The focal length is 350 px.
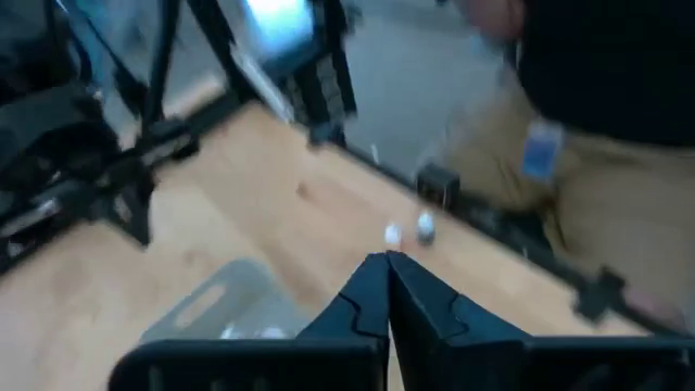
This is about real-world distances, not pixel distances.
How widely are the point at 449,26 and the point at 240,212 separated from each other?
2203mm

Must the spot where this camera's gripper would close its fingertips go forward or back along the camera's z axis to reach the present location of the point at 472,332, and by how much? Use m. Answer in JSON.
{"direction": "back", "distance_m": 0.050}

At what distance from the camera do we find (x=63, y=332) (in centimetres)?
44.5

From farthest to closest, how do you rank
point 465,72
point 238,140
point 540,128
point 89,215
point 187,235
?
point 465,72
point 540,128
point 238,140
point 187,235
point 89,215

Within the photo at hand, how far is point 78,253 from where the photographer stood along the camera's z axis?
530mm

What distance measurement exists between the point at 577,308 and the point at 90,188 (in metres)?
0.461

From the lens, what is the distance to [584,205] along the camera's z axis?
621 mm

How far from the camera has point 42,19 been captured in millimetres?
291

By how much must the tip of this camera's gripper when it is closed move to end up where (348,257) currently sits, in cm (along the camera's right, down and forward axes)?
(-1.3, 5.3, 32.0)

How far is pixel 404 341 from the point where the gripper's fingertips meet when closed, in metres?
0.029

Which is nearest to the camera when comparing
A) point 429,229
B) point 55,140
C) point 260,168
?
point 55,140

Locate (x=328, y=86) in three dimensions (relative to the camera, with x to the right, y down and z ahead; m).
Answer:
(-0.049, -0.250, 0.778)

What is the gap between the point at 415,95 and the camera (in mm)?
1852

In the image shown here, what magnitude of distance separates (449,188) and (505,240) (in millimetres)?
89

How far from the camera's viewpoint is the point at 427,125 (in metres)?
1.685

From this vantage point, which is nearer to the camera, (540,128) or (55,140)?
(55,140)

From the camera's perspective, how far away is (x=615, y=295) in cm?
33.7

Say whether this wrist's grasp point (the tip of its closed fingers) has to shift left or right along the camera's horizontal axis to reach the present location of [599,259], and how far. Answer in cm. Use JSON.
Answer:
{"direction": "right", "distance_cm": 40.9}

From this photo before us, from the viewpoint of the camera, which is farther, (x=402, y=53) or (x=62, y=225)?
(x=402, y=53)

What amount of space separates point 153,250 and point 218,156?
19.0 cm

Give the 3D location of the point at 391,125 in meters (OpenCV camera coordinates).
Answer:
(0.203, -0.364, 1.738)

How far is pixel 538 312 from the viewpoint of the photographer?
1.135 ft

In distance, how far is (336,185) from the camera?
1.679 feet

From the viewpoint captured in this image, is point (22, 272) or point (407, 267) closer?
point (407, 267)

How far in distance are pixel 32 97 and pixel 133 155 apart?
8.0 centimetres

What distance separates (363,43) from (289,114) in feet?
6.317

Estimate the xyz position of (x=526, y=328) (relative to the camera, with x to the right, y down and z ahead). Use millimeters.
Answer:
(171, 126, 339)
